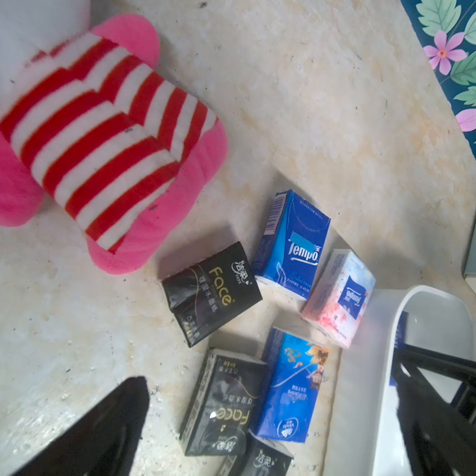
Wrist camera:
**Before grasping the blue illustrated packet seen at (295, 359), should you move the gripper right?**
Yes.

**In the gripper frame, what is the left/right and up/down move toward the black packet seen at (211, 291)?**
4.6 cm left, then 2.5 cm down.

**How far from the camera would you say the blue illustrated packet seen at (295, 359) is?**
About 21.5 cm.

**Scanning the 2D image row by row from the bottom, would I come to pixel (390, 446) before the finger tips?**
Yes.

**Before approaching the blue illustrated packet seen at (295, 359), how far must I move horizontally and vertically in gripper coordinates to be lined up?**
1.5 cm right, then 9.1 cm down.

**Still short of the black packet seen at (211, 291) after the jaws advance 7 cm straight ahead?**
Yes.

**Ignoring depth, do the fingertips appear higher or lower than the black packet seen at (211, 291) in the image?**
Lower.

